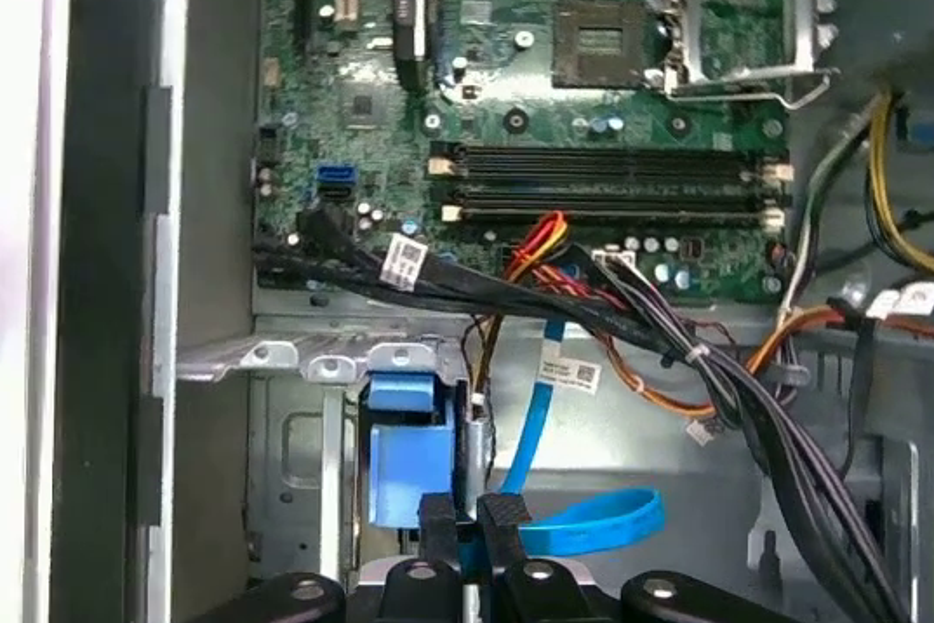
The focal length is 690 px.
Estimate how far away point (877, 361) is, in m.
0.245
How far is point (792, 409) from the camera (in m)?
0.289
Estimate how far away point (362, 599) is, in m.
0.110
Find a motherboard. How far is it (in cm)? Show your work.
Location: (487, 47)
Edges: (262, 49), (784, 72)
Apparent span = √((784 - 262)² + (72 - 49)²) = 523 px
True span ≈ 23.4 cm
Distance = focal length × true span / apparent span = 690 × 23.4 / 523 = 30.9 cm
